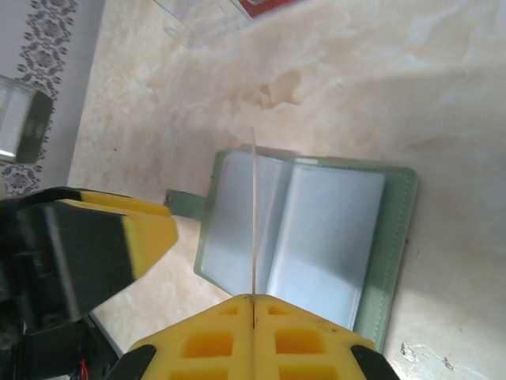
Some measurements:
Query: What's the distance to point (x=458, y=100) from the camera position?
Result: 14.2 centimetres
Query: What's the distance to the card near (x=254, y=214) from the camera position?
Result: 20.5 centimetres
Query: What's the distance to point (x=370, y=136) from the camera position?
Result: 17.0 centimetres
